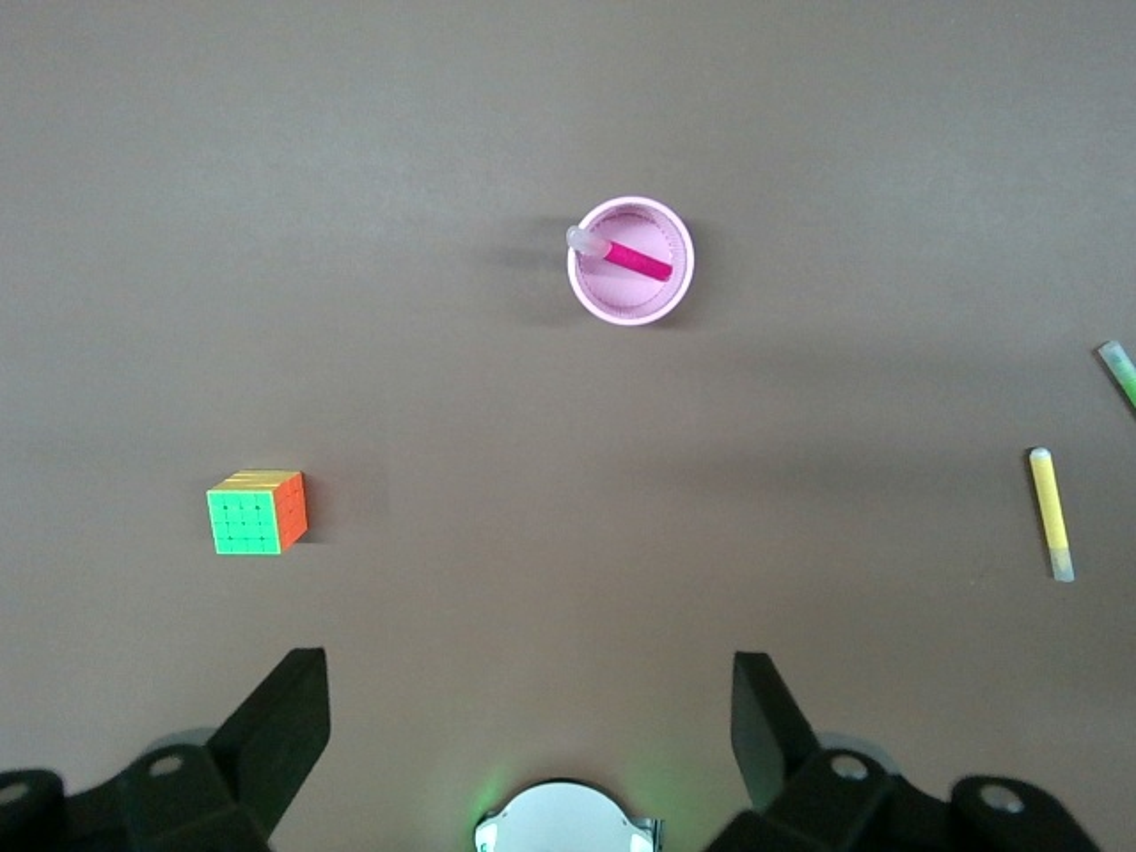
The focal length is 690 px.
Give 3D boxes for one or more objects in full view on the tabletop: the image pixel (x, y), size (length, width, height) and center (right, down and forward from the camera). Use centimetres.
rubik's cube: [251, 512]; [6.7, 6.4, 5.9]; [-27.3, 7.2, 61.8] cm

